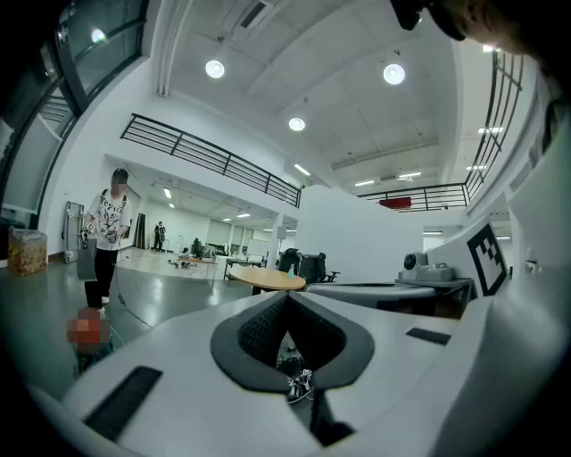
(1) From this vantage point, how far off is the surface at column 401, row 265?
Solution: 2.47 m
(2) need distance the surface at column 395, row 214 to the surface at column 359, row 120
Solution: 3.82 m
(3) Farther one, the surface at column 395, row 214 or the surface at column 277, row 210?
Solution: the surface at column 277, row 210
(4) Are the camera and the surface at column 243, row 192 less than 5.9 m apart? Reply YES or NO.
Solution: YES
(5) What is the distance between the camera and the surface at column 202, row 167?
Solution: 3.15 m
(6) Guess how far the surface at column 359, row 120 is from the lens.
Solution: 3.89 m
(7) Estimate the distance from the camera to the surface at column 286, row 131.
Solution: 4.96 m
